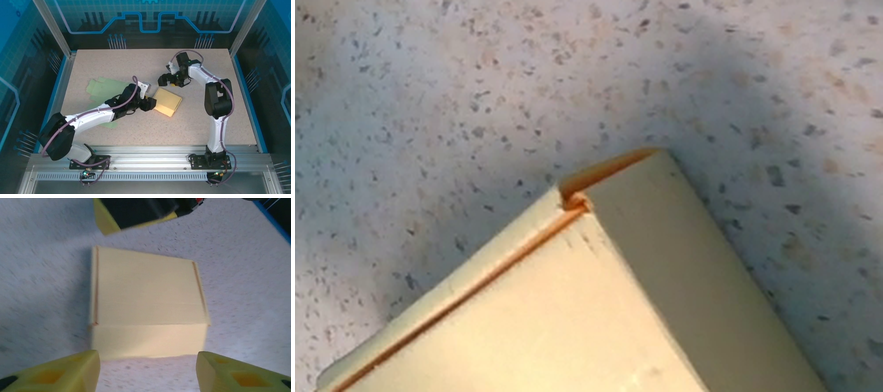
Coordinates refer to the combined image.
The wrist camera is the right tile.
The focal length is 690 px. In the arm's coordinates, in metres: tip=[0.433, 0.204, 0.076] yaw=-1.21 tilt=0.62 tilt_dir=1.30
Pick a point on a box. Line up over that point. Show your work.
Box: at (612, 373)
Going straight down, the gripper lands at: (773, 231)
Offset right in the image ≈ -0.017 m
Offset up in the image ≈ -0.018 m
Image right, in the arm's axes = (cos(yaw), sin(yaw)) = (cos(-1.21), sin(-1.21)) = (0.353, -0.936)
Image up, in the arm's axes = (-sin(yaw), cos(yaw)) = (0.936, 0.353)
Move = offset right × image right + offset up × image up = -0.017 × (0.353, -0.936) + (-0.018) × (0.936, 0.353) = (-0.023, 0.010) m
Target = tip + move = (0.433, 0.204) + (-0.023, 0.010) = (0.410, 0.214) m
Distance to move = √((-0.023)² + 0.010²) = 0.025 m
Lined up before moving (within 0.02 m)? 0.025 ≥ 0.02, so no
